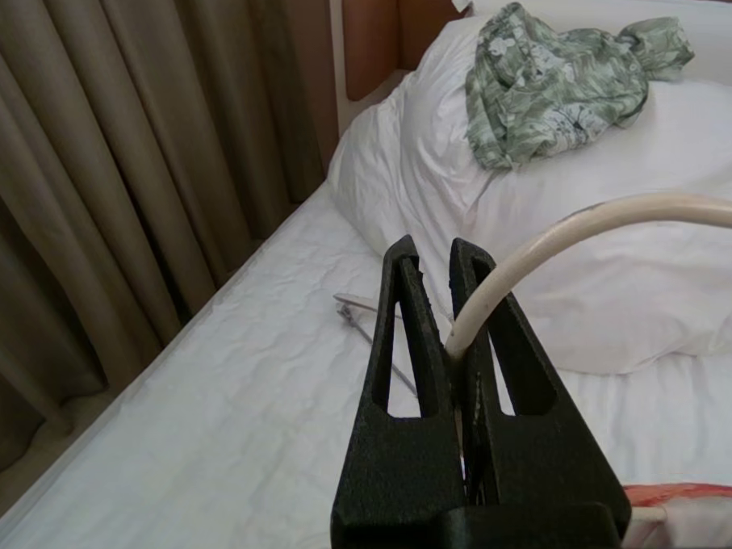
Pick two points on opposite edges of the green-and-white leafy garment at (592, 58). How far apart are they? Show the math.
True size ≈ 43.4 cm
Endpoints: (466, 101), (682, 29)
Size in the image = √((682 - 466)² + (101 - 29)²) = 228 px
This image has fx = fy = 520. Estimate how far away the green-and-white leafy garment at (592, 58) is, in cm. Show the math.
Depth = focal length · true size / size in the image = 520 · 43.4 / 228 = 99.0 cm
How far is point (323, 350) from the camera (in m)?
1.032
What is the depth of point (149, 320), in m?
1.738
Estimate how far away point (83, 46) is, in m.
1.360
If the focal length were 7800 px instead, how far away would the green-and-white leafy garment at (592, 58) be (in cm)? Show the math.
Depth = focal length · true size / size in the image = 7800 · 43.4 / 228 = 1484.7 cm
